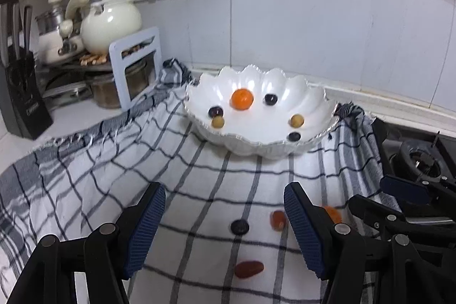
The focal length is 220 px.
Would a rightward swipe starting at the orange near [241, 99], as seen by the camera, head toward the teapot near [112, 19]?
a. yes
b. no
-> b.
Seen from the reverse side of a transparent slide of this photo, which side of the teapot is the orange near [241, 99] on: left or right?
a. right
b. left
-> b.
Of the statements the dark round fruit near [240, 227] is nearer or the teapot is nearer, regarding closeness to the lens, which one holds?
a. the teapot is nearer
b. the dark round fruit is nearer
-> b.
